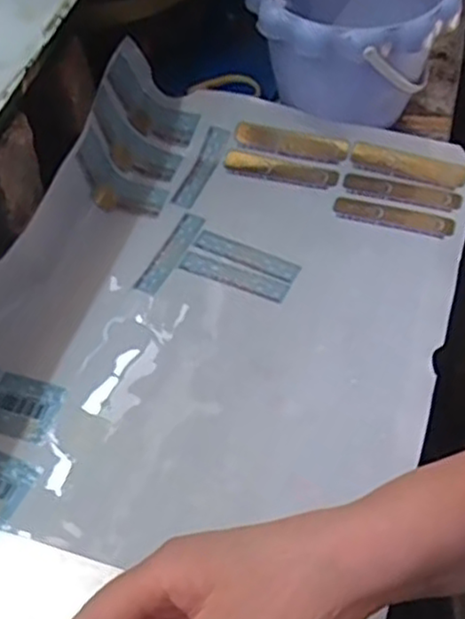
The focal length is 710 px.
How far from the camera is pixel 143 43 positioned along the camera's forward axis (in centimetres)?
61.8

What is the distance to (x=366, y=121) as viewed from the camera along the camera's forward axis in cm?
58.0

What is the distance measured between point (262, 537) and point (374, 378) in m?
0.201

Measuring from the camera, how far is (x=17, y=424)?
0.454 m

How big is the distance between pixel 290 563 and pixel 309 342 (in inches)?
9.05

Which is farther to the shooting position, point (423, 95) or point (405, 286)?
point (423, 95)

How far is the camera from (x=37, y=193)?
1.621 feet

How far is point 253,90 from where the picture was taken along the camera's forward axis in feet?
2.046

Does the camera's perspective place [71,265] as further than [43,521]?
Yes

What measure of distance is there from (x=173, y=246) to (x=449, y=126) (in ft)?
0.872

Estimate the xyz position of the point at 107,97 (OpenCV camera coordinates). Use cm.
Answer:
(-9.7, -16.5, 57.6)

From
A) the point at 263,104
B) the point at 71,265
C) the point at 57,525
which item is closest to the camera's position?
the point at 57,525

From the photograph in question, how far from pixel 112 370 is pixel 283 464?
5.26 inches

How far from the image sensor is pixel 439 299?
0.506 m

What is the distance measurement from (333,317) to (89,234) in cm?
19.4

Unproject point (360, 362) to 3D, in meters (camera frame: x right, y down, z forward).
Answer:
(0.087, 0.036, 0.474)

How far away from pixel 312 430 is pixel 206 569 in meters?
0.178

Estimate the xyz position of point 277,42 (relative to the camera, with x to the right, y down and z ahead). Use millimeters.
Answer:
(33, -194, 538)

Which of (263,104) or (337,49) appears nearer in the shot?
(337,49)

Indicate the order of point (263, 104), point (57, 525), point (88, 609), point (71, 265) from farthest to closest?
point (263, 104), point (71, 265), point (57, 525), point (88, 609)

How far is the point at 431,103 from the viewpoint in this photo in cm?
64.3

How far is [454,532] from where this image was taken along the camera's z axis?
0.953 feet

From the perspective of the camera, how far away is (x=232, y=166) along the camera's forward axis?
59.5 centimetres
